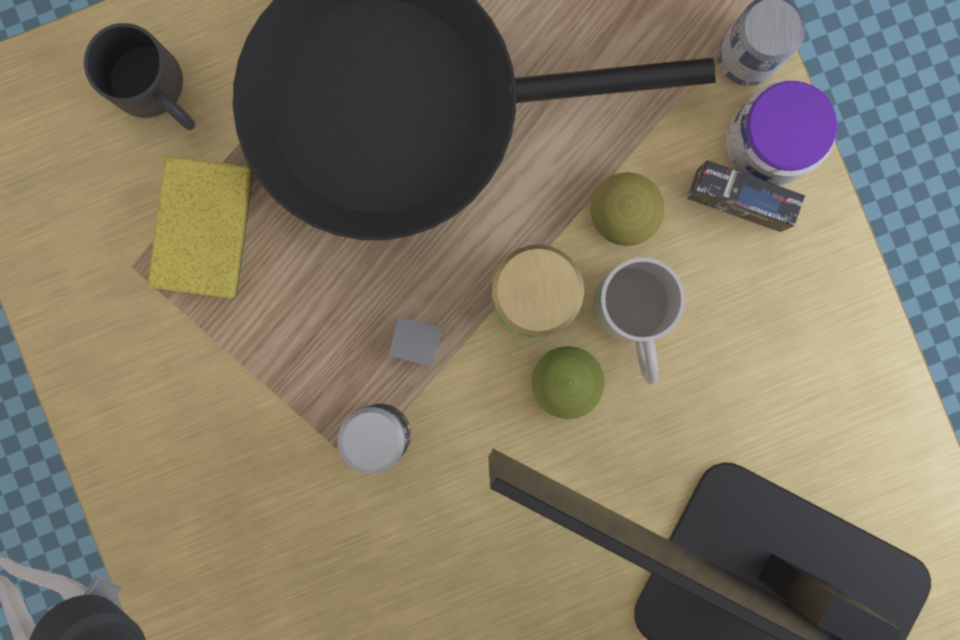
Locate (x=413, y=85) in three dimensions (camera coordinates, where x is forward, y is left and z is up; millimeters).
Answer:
(1526, 58, 203)

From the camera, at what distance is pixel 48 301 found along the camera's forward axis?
5.016 feet

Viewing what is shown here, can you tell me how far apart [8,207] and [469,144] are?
404 mm

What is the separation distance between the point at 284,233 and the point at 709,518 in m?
0.442

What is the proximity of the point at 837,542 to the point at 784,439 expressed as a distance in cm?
9.9

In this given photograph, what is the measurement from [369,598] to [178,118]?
0.440 meters

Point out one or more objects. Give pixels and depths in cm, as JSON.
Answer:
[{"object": "mug", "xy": [133, 70], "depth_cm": 152.9}, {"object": "can", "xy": [374, 438], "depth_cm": 138.9}]

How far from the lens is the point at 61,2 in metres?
2.242

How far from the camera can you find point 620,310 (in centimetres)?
152.4

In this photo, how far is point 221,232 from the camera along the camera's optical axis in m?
1.502

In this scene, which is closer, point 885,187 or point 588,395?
point 588,395

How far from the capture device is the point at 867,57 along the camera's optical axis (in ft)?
7.346

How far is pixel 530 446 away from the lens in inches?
60.05

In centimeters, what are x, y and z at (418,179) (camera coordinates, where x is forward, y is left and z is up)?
(152.4, 5.3, 12.2)

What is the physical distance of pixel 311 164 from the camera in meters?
1.524

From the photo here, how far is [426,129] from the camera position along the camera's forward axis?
1525mm
